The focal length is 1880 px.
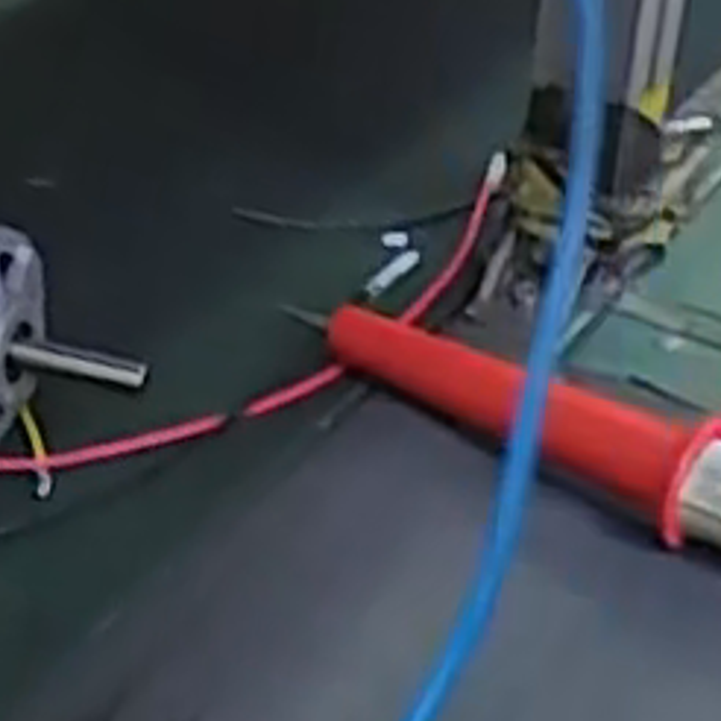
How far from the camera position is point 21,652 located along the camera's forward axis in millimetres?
559

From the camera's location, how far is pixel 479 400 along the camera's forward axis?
2.154 feet

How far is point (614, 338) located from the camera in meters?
0.716

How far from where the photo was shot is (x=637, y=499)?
61.6cm

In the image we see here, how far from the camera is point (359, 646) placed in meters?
0.564

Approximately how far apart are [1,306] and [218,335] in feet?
0.465

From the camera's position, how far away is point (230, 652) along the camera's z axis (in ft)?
1.839

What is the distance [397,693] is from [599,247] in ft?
0.753

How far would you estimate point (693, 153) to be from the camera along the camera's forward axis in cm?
83.4

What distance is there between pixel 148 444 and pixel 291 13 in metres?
0.614

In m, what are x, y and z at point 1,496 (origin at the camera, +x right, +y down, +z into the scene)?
(-0.120, 0.045, 0.621)

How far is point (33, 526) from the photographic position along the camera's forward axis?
0.605 m

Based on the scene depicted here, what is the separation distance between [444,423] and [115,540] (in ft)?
0.431

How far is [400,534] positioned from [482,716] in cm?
8.4

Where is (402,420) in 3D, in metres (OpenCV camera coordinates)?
(0.015, 0.021, 0.665)

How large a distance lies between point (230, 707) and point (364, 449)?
0.133 m

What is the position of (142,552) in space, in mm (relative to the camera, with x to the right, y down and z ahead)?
(-69, 61, 595)

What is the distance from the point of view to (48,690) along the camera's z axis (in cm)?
54.7
